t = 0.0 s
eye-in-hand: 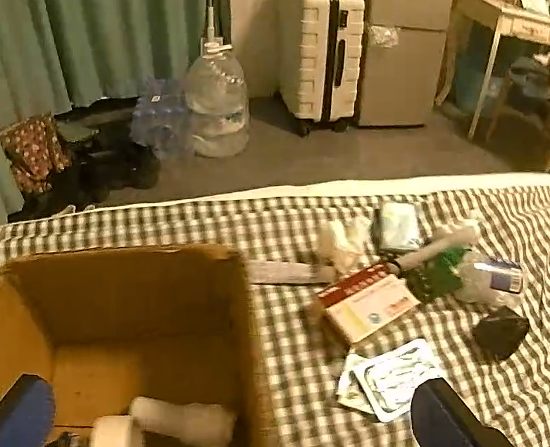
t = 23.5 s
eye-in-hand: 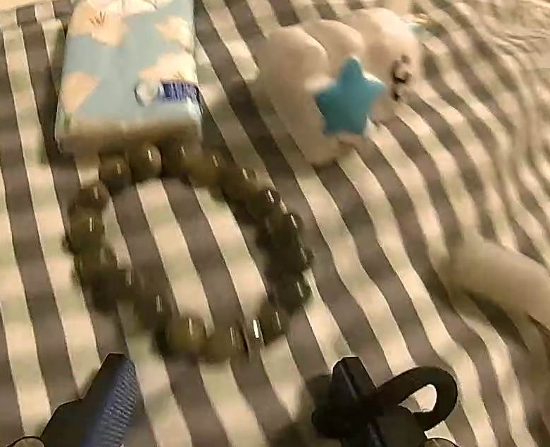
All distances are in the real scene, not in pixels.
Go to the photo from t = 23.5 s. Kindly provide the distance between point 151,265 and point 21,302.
Roughly 4.2 centimetres
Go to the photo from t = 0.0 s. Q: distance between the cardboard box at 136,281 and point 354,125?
Roughly 174.0 centimetres
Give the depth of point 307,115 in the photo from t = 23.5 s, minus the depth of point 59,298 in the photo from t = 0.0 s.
-23.1 centimetres
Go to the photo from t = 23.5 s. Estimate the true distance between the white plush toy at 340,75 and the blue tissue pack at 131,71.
Roughly 6.8 centimetres
